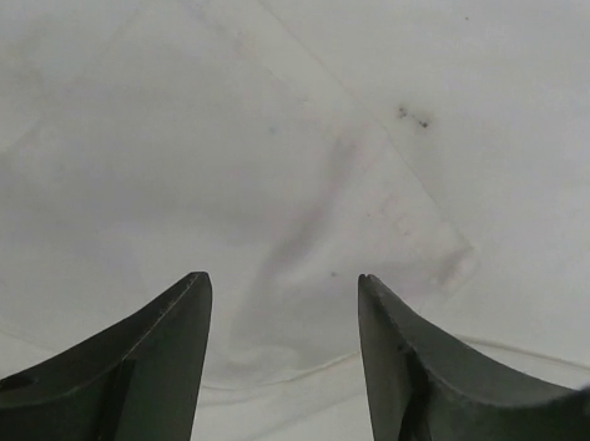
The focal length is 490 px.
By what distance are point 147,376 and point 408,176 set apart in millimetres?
161

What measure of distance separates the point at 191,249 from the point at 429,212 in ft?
0.365

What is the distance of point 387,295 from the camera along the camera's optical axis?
0.402 feet

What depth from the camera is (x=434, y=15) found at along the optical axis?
203mm

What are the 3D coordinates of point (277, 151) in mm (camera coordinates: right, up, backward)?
(-8, 31, -214)

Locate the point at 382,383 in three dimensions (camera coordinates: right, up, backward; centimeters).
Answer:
(1.8, -3.4, -10.2)

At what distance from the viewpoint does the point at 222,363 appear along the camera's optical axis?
239 millimetres

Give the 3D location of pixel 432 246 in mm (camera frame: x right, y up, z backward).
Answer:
(65, -12, -230)

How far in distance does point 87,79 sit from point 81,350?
0.484 ft

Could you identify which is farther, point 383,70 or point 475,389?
point 383,70

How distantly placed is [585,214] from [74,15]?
247mm

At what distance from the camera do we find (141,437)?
0.281ft

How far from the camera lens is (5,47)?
19.6cm

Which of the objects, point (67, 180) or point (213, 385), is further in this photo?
point (213, 385)

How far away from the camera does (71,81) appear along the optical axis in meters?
0.201

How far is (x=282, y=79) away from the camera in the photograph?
206 millimetres

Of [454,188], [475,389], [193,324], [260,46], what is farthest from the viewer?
[454,188]

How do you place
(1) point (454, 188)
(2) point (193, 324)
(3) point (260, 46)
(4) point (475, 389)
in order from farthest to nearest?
1. (1) point (454, 188)
2. (3) point (260, 46)
3. (2) point (193, 324)
4. (4) point (475, 389)

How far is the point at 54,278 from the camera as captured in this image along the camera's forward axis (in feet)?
0.731

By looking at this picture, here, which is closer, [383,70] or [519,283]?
[383,70]

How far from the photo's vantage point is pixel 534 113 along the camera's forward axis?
0.217 metres

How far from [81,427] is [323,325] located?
7.14 inches

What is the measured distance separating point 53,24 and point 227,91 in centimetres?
7.4
